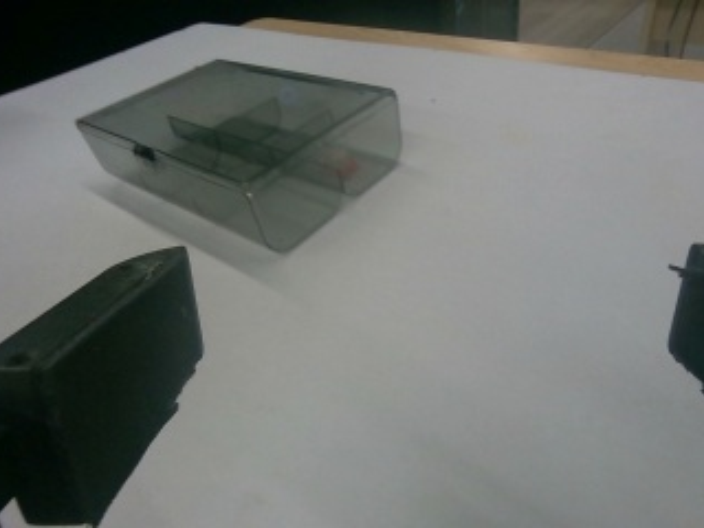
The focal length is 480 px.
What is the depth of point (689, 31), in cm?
125.7
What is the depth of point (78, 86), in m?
0.532
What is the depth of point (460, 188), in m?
0.294
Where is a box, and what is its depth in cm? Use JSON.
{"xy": [284, 126], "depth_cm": 27.9}
